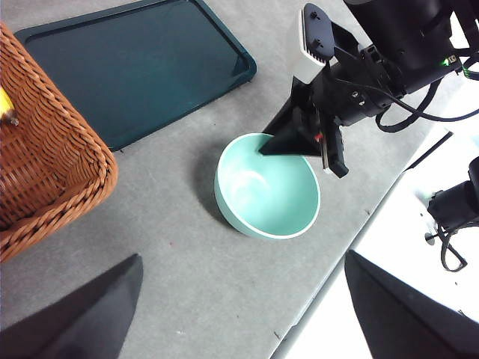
**Is the teal bowl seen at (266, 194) on the gripper's right or left side?**
right

**Which way, and how far, should the hand shift sideways to be centered on the banana (millimetres)?**
left: 199mm

**Can you see if the wicker basket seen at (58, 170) is left of the fingertips?**
yep

**Moving forward 110mm along where it's aimed, does the hand stay short of the wicker basket?**
yep

**How much more forward travel do the fingers need to be level with the teal bowl (millimetres)?**
~272mm

**Vertical offset of the banana w.r.t. gripper axis, gripper frame. I need it in millimetres.**
up: 26mm

**I'd like the distance from the camera to the banana. I need it in millimetres.**
~284mm

